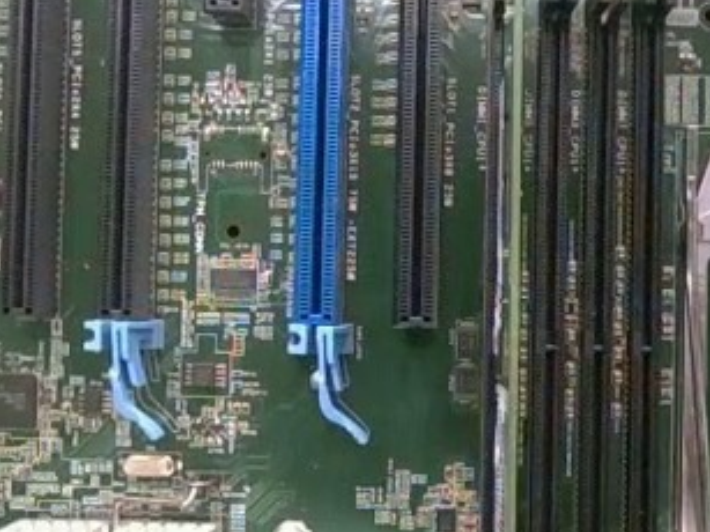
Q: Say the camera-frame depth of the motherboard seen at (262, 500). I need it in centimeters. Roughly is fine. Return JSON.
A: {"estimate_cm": 20}
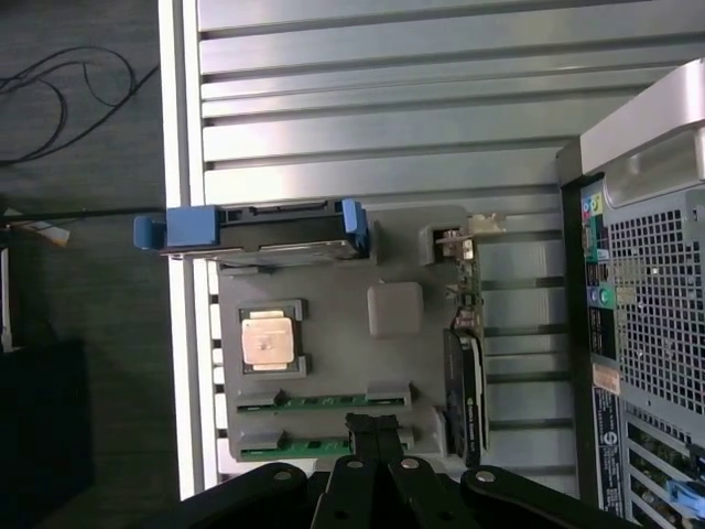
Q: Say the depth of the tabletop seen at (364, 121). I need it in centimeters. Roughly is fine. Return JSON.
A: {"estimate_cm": 38}
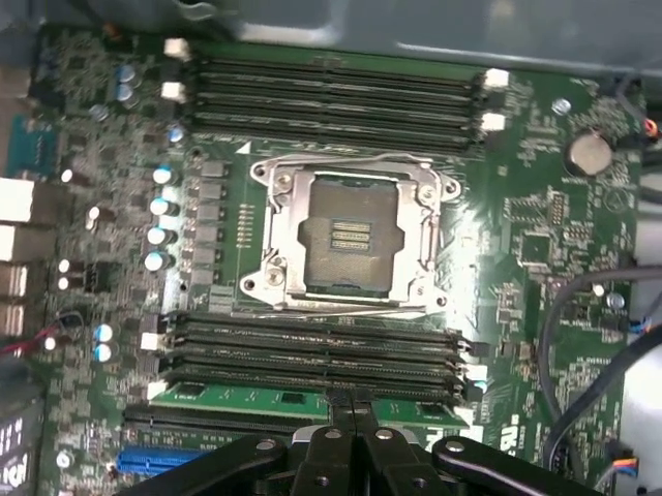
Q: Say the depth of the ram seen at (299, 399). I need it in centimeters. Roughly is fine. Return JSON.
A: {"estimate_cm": 19}
